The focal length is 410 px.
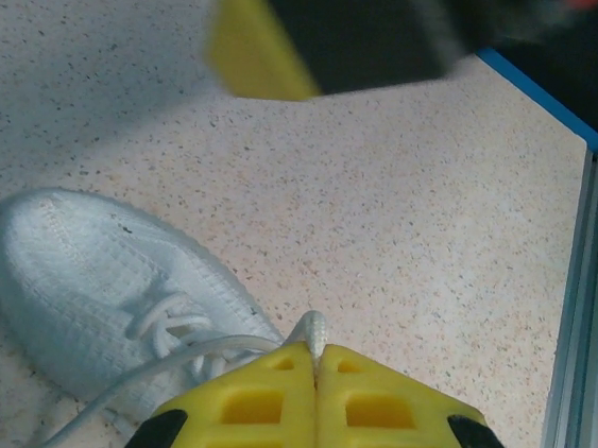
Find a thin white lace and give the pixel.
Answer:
(182, 359)

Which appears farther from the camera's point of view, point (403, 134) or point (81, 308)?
point (403, 134)

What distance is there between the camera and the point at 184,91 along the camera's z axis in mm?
318

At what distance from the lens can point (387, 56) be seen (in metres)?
0.091

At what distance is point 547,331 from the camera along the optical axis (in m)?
0.332

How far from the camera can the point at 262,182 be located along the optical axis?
0.302 metres

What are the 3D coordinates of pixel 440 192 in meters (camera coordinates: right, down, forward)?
(0.128, -0.028, 0.371)

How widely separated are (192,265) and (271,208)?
0.291 ft

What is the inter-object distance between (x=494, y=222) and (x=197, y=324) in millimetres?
298

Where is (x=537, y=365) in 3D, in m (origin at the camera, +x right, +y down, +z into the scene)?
(0.183, 0.108, 0.310)

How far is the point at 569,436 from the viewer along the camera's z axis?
0.291m

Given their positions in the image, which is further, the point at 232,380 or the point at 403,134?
the point at 403,134

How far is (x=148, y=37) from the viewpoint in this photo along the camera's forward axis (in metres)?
0.333

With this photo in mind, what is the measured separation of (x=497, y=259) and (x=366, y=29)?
31.8 centimetres

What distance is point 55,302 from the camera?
0.184m

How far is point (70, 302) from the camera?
0.608 feet

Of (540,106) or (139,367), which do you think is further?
(540,106)

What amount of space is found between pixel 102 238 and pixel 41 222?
2.8 centimetres
